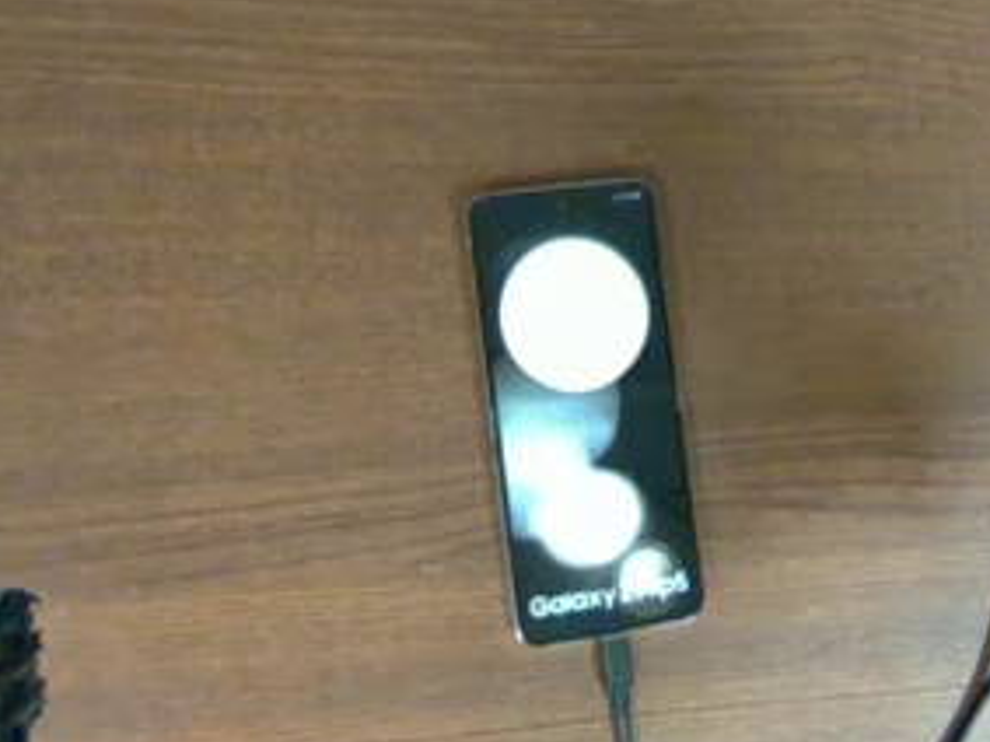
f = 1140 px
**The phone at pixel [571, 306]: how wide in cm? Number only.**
6.9

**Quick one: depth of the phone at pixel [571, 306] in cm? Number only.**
42.2

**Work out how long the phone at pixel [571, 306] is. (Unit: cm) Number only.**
16.4

